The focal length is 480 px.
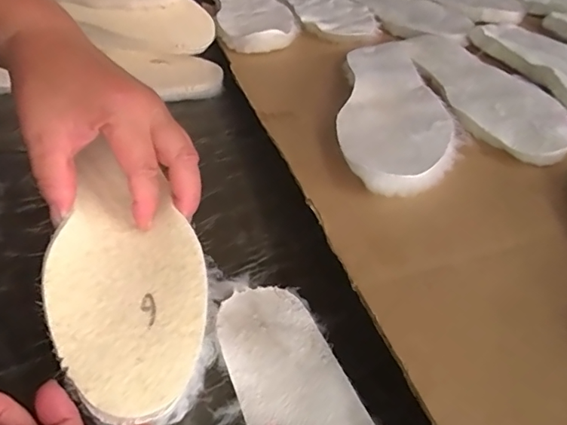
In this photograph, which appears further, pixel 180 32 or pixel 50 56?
pixel 180 32

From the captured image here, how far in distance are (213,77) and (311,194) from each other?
0.889 feet

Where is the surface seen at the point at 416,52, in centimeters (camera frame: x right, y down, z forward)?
(14.9, -17.8, 53.5)

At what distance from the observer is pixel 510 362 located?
241mm

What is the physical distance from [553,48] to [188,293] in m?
0.50

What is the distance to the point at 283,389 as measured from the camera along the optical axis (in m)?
0.29

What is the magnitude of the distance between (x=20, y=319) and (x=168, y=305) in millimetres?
107

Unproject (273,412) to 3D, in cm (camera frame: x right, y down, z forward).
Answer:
(-0.6, 11.5, 27.4)

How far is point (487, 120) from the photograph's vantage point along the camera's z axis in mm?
409

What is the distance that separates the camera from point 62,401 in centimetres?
26.2

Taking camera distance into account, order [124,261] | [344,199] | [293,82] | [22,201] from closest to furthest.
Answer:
[124,261], [344,199], [22,201], [293,82]

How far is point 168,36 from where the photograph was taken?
56.1 cm

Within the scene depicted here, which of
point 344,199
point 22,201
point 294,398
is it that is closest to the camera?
point 294,398

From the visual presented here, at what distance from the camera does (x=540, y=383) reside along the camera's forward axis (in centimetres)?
22.9

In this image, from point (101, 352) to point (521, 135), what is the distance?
0.35m

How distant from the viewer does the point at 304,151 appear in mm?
412

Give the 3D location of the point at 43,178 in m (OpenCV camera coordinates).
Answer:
(-0.144, -0.020, 0.301)

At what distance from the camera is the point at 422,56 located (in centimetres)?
52.9

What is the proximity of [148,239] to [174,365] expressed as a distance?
3.38 inches

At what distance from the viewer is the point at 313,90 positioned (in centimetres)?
52.2

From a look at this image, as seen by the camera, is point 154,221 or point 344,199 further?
point 344,199

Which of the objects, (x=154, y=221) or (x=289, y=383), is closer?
(x=289, y=383)
